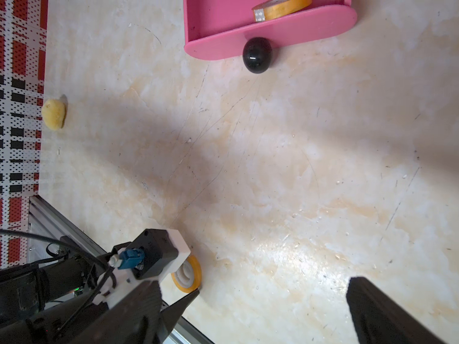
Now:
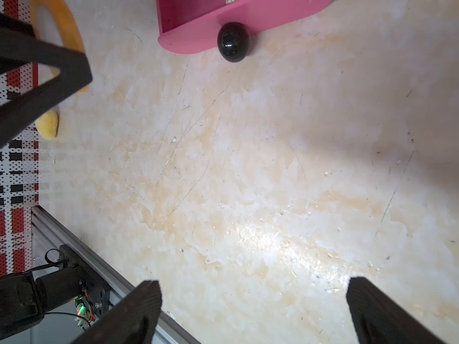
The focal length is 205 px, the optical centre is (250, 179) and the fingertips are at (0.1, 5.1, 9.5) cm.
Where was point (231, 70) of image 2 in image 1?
[251, 79]
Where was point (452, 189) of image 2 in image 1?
[451, 203]
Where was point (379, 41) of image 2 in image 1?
[393, 67]
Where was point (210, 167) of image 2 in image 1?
[225, 169]
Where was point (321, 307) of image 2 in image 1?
[326, 304]
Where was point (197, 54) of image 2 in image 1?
[218, 61]
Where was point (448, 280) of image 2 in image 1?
[443, 283]
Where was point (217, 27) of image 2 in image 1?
[243, 41]
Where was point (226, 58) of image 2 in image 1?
[250, 69]
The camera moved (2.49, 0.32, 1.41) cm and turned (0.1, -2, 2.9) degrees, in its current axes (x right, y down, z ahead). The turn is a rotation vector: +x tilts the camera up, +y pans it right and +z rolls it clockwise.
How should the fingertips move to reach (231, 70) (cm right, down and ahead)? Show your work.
Same point in image 1: (251, 79)
Lens distortion: small
Corrected for the turn = (251, 79) rotated by (-0.1, 2, -2.9) degrees = (253, 79)
Parallax in x = 253 - 231 = 22 px
Pixels from centre = 253 - 250 = 3 px
Depth = (focal length × move right - pixels from centre × move ahead) / parallax = (205 × 2.49 - 3 × 1.41) / 22 = (510.45 - 4.23) / 22 = 506.22 / 22 = 23.0 cm
Right of the camera ≈ -2.1 cm
Down from the camera ≈ -11.5 cm
From the fingertips = (right, down, depth) - fingertips = (-2.1, -11.5, 23.0) - (0.1, 5.1, 9.5) = (-2.2, -16.6, 13.5) cm
Would closing now pinch that exact spot? no
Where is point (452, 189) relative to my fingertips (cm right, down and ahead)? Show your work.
Same point in image 1: (451, 203)
Lens distortion: small
Corrected for the turn = (451, 203) rotated by (-0.1, 2, -2.9) degrees = (467, 193)
Parallax in x = 467 - 452 = 15 px
Pixels from centre = 467 - 250 = 217 px
Depth = (focal length × move right - pixels from centre × move ahead) / parallax = (205 × 2.49 - 217 × 1.41) / 15 = (510.45 - 305.97) / 15 = 204.48 / 15 = 13.6 cm
Right of the camera = (x - centre x) × depth / focal length = (452 - 250) × 13.6 / 205 = 13.4 cm
Down from the camera = (y - centre y) × depth / focal length = (189 - 179) × 13.6 / 205 = 0.7 cm
From the fingertips = (right, down, depth) - fingertips = (13.4, 0.7, 13.6) - (0.1, 5.1, 9.5) = (13.3, -4.4, 4.1) cm
Would closing now pinch that exact spot? no
